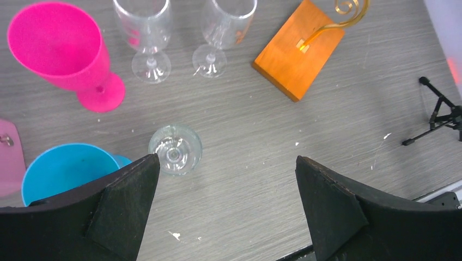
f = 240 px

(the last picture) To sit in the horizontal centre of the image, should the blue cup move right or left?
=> right
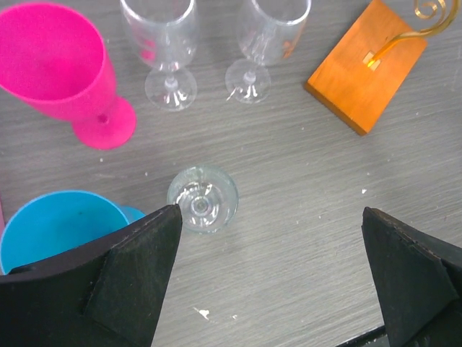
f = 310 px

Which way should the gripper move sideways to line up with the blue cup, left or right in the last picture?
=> left
